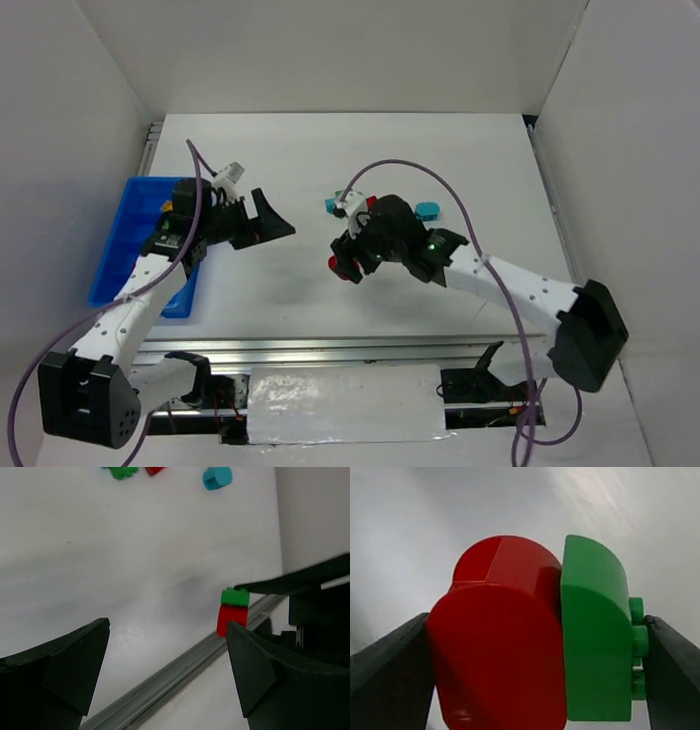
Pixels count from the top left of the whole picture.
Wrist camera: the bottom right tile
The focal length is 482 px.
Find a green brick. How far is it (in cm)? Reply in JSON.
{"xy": [596, 630], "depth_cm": 12.8}
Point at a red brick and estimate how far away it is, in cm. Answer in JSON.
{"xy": [501, 648], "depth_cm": 13.3}
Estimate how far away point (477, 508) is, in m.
0.296
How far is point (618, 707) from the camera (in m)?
0.138
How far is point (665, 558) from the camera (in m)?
0.282
